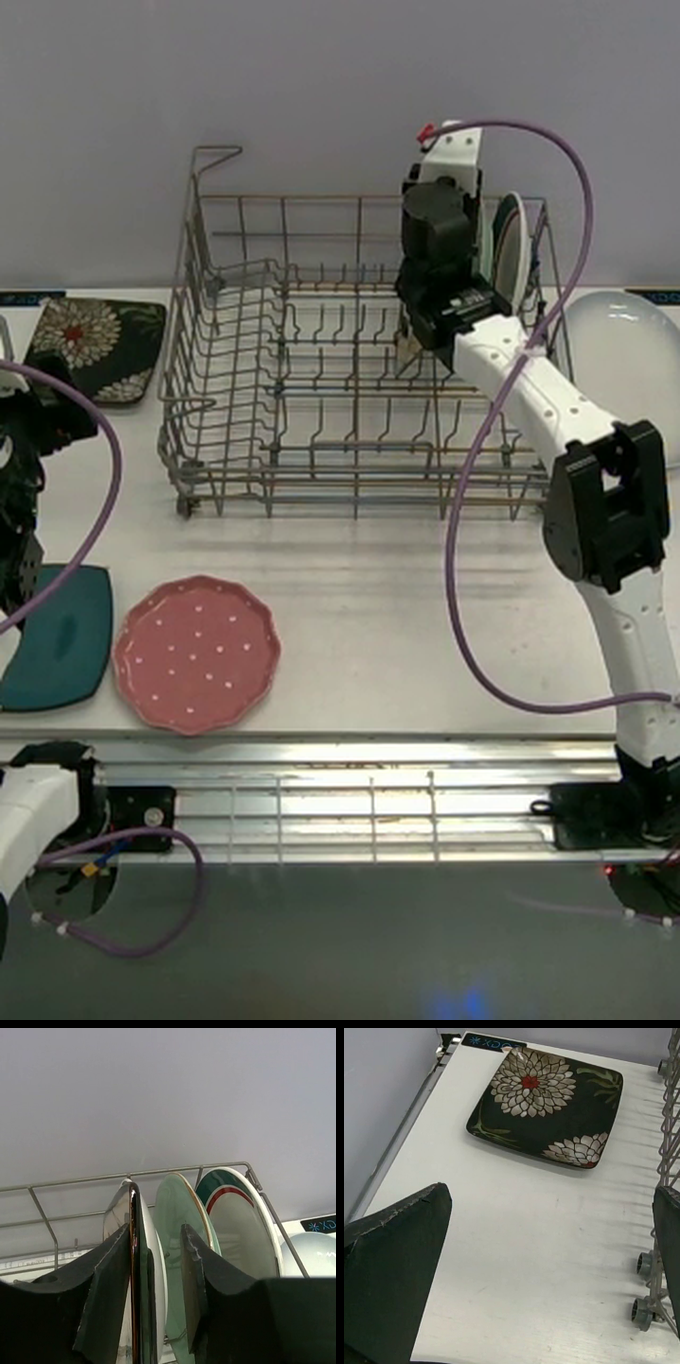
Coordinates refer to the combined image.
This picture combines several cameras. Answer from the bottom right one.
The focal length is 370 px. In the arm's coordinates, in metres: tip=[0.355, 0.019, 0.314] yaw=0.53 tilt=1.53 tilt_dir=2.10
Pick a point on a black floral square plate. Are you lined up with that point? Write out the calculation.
Black floral square plate: pixel (545, 1105)
Where the gripper would land, going straight down: (532, 1337)
Offset right in the picture ~ 0.001 m
Offset up in the picture ~ 0.314 m
Picture right, in the arm's axes = (cos(yaw), sin(yaw)) = (cos(0.53), sin(0.53)) = (0.863, 0.506)
Picture up, in the arm's axes = (-sin(yaw), cos(yaw)) = (-0.506, 0.863)
Move = offset right * picture right + offset up * picture up = 0.001 * (0.863, 0.506) + 0.314 * (-0.506, 0.863) = (-0.158, 0.271) m
Target = tip + move = (0.355, 0.019) + (-0.158, 0.271) = (0.197, 0.290) m
Length of the move = sqrt((-0.158)**2 + 0.271**2) = 0.314 m
Lined up (within 0.02 m)? 0.314 >= 0.02, so no
